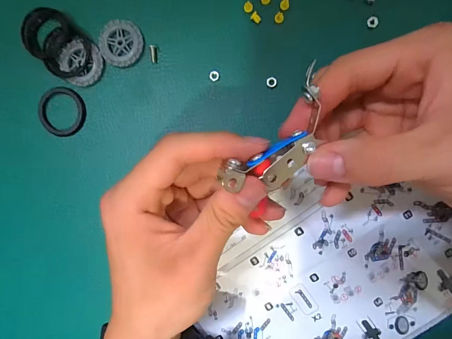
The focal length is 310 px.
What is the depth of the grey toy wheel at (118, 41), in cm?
23.5
